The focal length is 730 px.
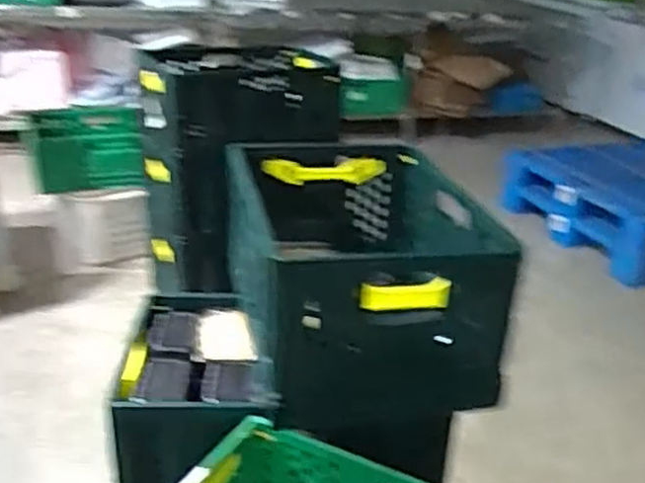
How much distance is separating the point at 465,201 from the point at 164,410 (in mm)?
688

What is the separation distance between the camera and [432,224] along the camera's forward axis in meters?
1.754

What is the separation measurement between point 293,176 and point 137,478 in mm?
732

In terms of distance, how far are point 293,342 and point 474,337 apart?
30.5 centimetres

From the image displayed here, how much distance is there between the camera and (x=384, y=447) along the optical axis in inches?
48.21

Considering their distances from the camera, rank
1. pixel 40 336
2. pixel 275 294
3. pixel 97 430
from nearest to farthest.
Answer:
1. pixel 275 294
2. pixel 97 430
3. pixel 40 336

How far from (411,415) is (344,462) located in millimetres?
156

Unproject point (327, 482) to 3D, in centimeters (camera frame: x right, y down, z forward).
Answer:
(0.9, 39.3, 116.5)

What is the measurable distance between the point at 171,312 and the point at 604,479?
131.9 centimetres

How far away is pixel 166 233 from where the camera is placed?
278.2cm

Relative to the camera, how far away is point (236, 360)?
58.10 inches

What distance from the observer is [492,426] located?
2.182 metres

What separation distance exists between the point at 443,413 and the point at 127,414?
0.546m

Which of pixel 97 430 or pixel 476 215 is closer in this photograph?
pixel 476 215

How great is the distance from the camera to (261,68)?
2.852 m

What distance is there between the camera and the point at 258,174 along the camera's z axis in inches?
65.77

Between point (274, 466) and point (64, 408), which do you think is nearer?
point (274, 466)

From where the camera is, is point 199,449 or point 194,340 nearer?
point 199,449

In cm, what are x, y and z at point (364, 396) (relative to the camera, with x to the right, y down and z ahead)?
(7.2, 25.9, 119.4)

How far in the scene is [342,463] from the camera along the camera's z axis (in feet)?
3.747

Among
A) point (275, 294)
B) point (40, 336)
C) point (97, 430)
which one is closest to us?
point (275, 294)

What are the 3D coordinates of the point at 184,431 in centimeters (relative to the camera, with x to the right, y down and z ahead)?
(-23.6, 32.7, 125.1)

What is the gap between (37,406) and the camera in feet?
7.303
